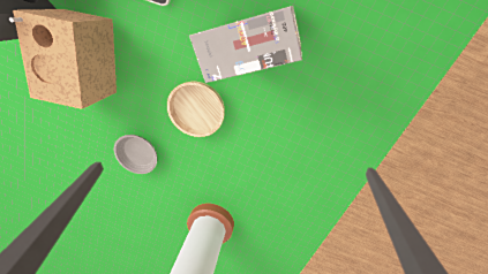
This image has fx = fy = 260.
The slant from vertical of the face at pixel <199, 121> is 90°.
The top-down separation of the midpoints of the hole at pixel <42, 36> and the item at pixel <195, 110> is 0.204 meters.
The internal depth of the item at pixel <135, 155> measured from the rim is 0.012 meters.
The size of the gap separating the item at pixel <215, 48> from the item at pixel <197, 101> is 0.055 meters.
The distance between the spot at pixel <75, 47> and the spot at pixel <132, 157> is 0.220 meters.
